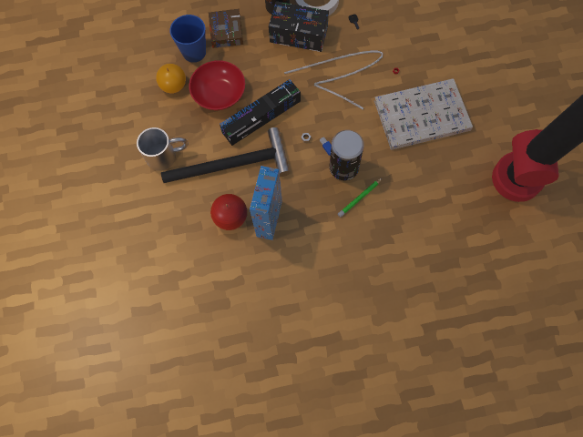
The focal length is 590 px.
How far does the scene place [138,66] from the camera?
1.414 metres

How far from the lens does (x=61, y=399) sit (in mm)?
1169

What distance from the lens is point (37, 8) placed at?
1474 millimetres

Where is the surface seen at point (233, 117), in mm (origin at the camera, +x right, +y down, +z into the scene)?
(-128, -223, 1314)

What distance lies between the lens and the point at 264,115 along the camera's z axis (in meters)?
1.318

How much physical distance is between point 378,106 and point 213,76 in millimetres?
391

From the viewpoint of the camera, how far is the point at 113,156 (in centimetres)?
133.9

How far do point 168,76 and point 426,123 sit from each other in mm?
589

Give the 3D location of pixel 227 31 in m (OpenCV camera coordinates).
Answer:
(-0.153, -0.445, 1.409)

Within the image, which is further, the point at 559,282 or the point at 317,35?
the point at 317,35

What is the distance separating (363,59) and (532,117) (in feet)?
1.349

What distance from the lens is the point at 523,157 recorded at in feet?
3.848

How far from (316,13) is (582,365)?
0.949 m

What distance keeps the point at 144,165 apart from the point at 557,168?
86.8cm

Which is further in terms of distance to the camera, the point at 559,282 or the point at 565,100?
the point at 565,100

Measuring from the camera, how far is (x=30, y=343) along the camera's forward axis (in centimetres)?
120.5

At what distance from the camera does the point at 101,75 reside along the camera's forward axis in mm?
1409

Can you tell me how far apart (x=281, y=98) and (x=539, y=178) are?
1.866ft

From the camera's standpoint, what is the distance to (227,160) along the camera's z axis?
1302 mm

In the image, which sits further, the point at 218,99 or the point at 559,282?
the point at 218,99

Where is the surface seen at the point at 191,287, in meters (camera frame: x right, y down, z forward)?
(-0.208, 0.144, 1.237)
